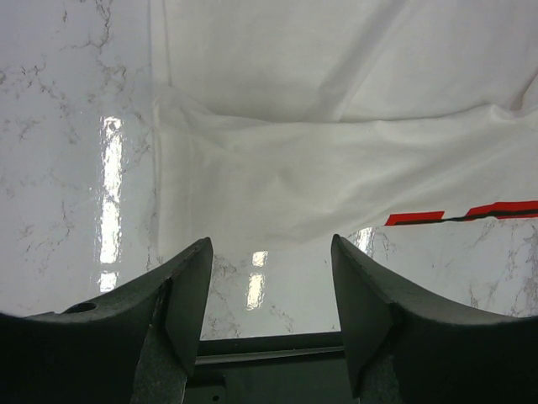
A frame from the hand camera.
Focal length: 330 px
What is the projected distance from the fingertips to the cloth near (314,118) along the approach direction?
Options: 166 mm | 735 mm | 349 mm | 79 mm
166 mm

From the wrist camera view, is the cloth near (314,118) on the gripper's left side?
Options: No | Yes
No

